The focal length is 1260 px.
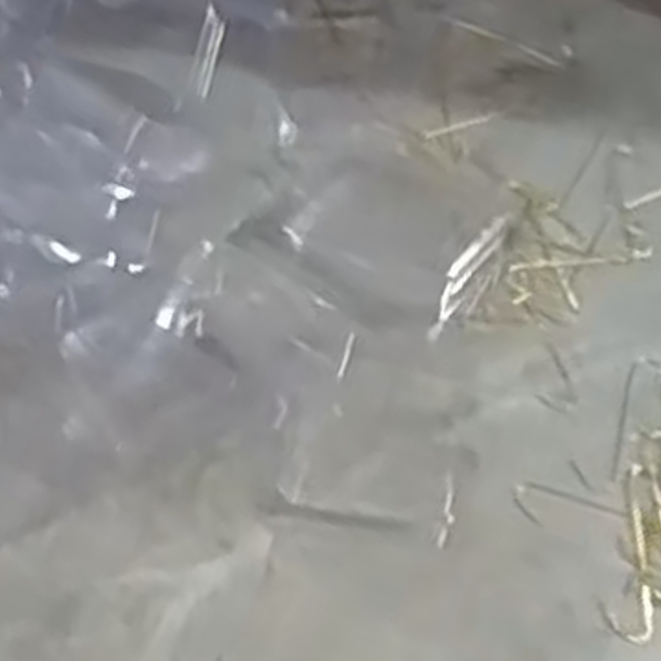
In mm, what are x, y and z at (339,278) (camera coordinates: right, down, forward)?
(3, -20, 493)

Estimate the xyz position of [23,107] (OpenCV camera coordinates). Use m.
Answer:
(-0.120, -0.087, 0.477)

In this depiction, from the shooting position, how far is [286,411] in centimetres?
45.2

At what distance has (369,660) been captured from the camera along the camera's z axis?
404 mm

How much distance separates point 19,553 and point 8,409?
5.7 cm

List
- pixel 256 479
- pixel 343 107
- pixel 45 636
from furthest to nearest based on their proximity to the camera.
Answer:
pixel 343 107, pixel 256 479, pixel 45 636

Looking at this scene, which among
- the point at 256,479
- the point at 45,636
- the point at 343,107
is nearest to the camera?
the point at 45,636

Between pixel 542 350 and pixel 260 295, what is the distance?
10.6cm

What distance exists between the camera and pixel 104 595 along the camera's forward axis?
40.2 centimetres

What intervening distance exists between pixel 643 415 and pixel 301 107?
7.52 inches

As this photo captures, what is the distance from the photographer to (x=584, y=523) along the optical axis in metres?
0.440

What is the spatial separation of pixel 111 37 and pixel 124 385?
166 mm

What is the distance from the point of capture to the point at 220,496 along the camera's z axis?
430 mm

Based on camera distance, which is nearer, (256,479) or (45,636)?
(45,636)

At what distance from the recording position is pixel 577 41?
595 mm

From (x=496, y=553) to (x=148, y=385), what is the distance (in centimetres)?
13.2

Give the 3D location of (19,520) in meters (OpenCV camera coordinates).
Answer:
(-0.104, 0.063, 0.416)

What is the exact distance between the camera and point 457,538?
0.432 metres

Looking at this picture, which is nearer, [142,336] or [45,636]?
[45,636]

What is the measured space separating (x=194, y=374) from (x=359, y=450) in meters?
0.065

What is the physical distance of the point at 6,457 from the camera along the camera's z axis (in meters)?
0.430

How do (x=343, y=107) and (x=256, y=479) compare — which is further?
(x=343, y=107)

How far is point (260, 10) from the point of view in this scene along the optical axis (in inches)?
22.47
